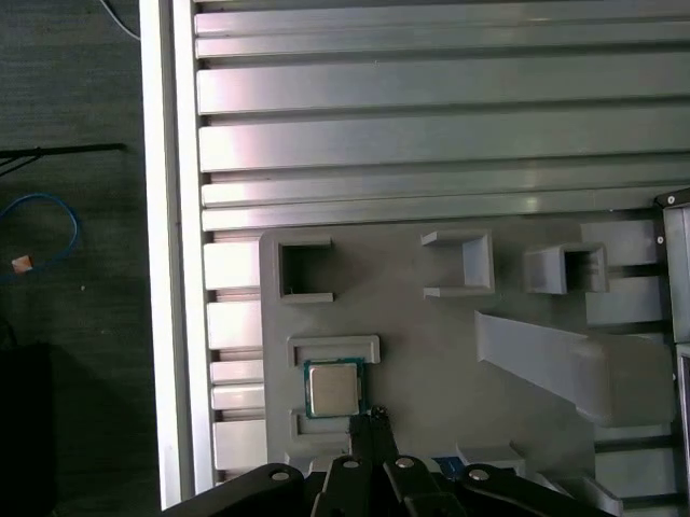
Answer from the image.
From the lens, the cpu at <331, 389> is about 265 mm away.
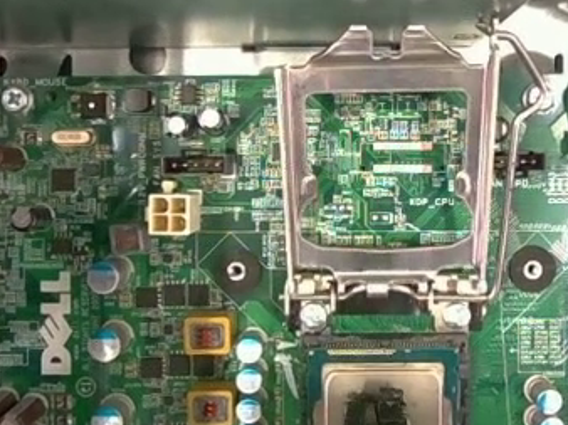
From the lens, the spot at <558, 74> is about 170 mm away.
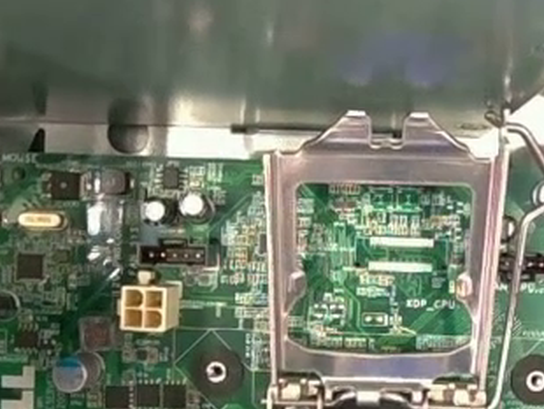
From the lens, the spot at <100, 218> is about 168 mm away.
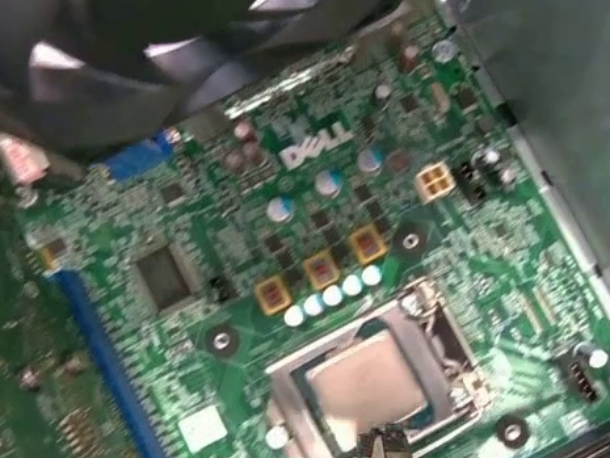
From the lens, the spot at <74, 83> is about 122 mm away.
